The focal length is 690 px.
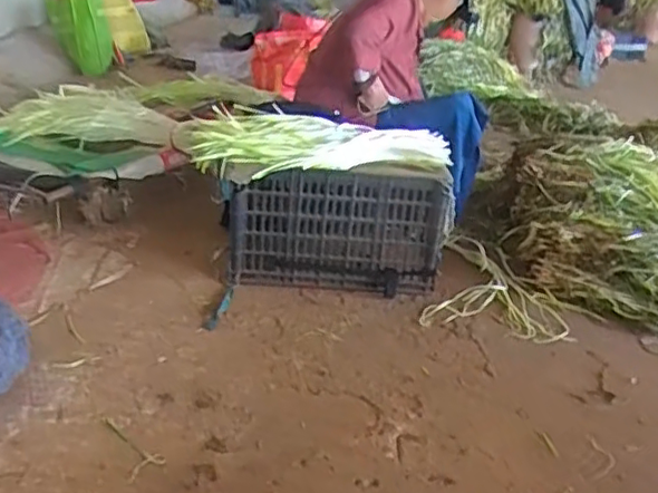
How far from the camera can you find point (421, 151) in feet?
5.376

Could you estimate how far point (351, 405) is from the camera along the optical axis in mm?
1247

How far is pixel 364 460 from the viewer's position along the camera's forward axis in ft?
3.684

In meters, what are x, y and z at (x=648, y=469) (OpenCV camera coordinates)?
(0.544, 0.379, 1.168)

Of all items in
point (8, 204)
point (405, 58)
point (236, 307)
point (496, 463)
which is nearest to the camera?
point (496, 463)

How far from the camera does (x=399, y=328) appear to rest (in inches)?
59.35

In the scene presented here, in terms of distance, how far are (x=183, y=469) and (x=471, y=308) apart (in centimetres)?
81.8

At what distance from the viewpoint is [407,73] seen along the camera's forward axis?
2.010 m

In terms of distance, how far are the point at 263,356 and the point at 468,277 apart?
629mm

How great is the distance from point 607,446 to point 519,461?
185mm

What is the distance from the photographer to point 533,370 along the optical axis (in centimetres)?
140.3

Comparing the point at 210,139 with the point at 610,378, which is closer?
the point at 610,378

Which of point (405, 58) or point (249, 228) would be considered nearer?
point (249, 228)

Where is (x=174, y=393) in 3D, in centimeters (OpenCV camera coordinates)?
(-28.1, 26.6, 124.7)

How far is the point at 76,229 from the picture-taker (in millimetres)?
1762

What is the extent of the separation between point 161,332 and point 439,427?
1.981ft

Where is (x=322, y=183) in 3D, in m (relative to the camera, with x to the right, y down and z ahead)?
(-0.014, -0.147, 1.598)

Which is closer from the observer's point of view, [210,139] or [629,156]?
[210,139]

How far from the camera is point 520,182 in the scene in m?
2.039

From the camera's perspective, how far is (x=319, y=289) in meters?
1.639

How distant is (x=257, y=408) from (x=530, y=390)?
531 millimetres

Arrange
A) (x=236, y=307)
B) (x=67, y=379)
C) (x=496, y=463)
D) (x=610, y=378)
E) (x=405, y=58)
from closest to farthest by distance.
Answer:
(x=496, y=463), (x=67, y=379), (x=610, y=378), (x=236, y=307), (x=405, y=58)

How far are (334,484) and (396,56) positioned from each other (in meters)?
1.252
